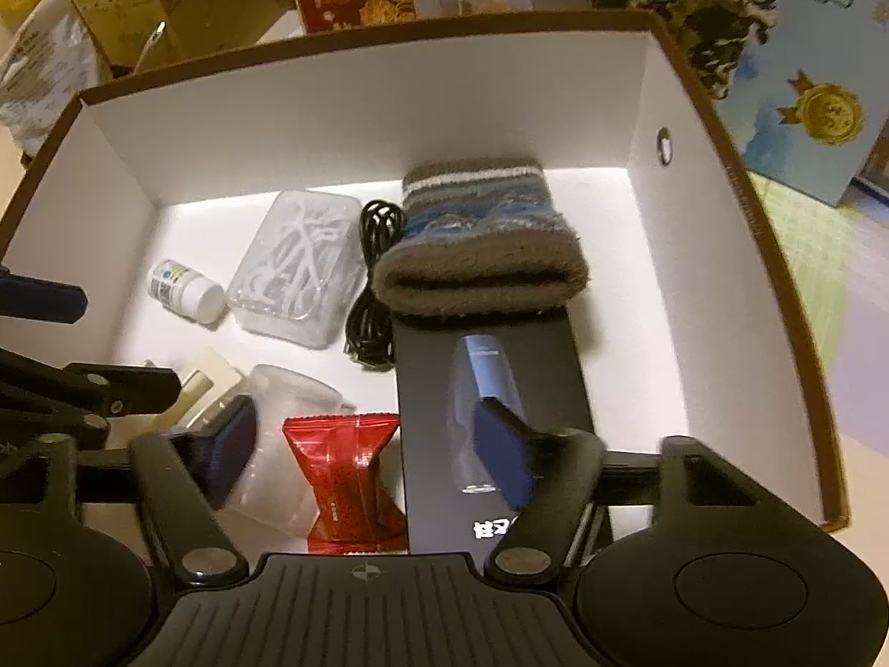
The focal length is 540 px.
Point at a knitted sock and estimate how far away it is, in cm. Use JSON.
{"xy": [473, 241], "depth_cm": 22.3}
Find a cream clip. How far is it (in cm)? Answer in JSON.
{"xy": [206, 380], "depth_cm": 26.2}
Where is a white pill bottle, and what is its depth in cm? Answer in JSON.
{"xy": [184, 288], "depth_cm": 29.9}
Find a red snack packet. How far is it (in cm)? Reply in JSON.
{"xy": [345, 470], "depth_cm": 21.3}
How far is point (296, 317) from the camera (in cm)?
28.0
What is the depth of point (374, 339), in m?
0.265
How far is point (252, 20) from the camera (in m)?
1.117
